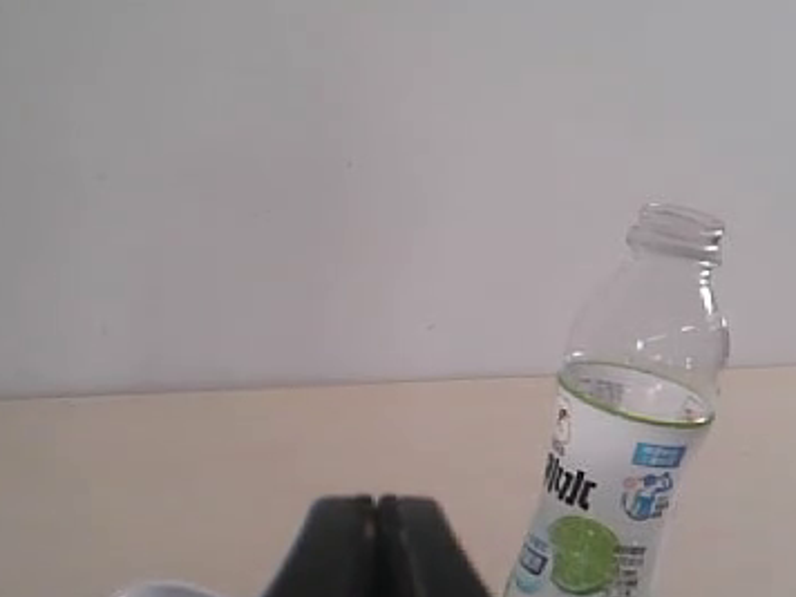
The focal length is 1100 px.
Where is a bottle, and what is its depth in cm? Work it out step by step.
Position in the image: (649, 352)
Opposite edges: (552, 430), (688, 468)
Span in the image = √((688 − 552)² + (468 − 430)²) = 141 px
Actual span ≈ 6.0 cm
Distance = focal length × actual span / span in the image = 1100 × 6.0 / 141 = 46.8 cm
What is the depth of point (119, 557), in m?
0.550
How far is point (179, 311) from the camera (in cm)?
71.6
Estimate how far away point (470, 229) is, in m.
0.796
